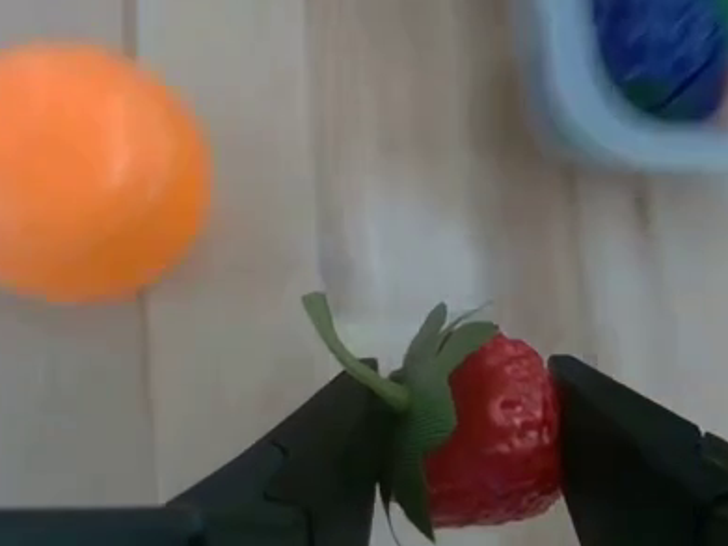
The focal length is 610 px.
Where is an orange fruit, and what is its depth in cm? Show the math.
Position in the image: (62, 168)
Opposite edges: (64, 43), (64, 300)
Size in pixels = 300 − 43 = 257 px
Physical size ≈ 4.9 cm
Distance = focal length × physical size / size in pixels = 610 × 4.9 / 257 = 11.6 cm
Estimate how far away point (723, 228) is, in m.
0.197
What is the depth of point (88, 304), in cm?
14.5
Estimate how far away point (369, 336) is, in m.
0.162
